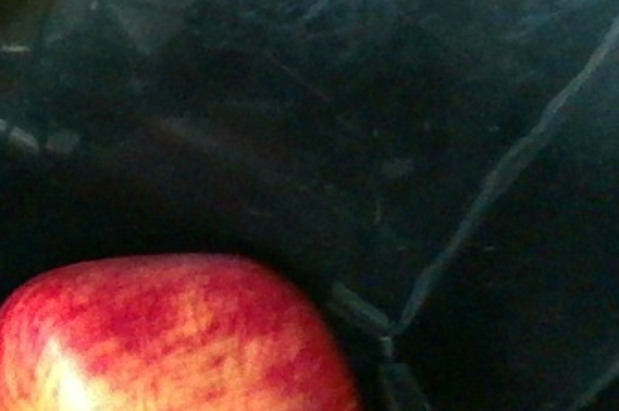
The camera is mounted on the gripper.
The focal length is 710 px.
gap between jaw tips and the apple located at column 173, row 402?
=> About 4.8cm.
